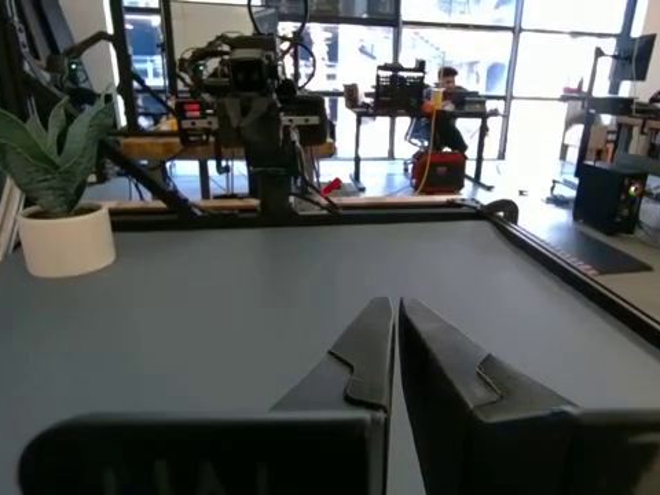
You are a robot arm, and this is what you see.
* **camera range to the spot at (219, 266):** 55.7 centimeters.
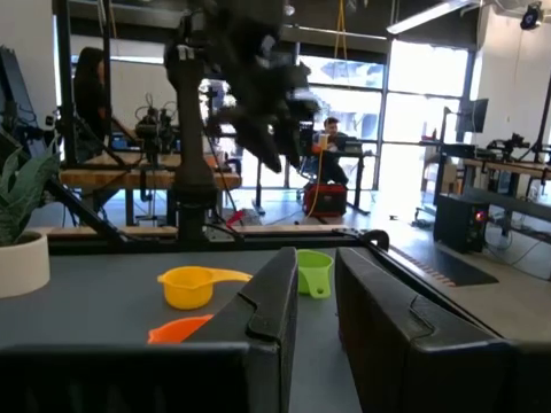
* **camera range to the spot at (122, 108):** 383.4 centimeters.
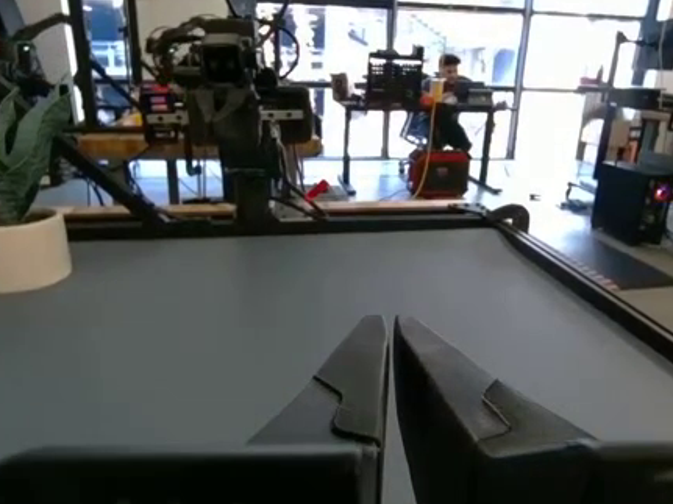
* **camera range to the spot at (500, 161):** 429.6 centimeters.
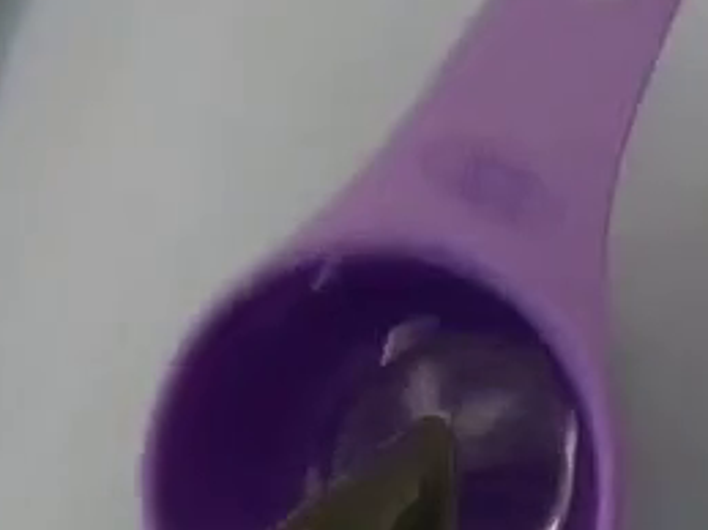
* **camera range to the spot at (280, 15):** 20.6 centimeters.
